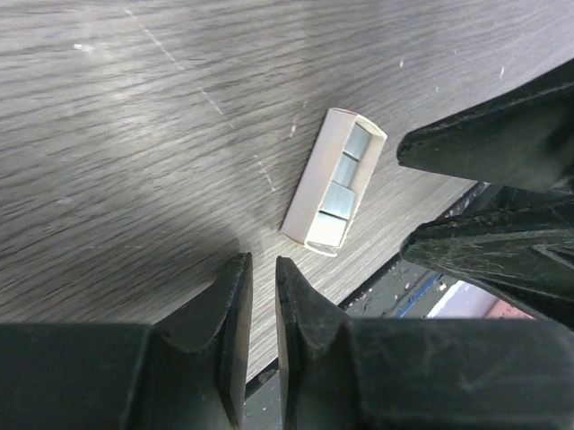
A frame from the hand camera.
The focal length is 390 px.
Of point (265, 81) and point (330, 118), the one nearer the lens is point (265, 81).
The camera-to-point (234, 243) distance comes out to 5.6 inches.
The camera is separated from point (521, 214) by 4.2 inches.
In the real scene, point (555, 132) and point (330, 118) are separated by 3.1 inches, point to point.
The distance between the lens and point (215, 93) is 4.5 inches.
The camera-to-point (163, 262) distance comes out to 4.8 inches.
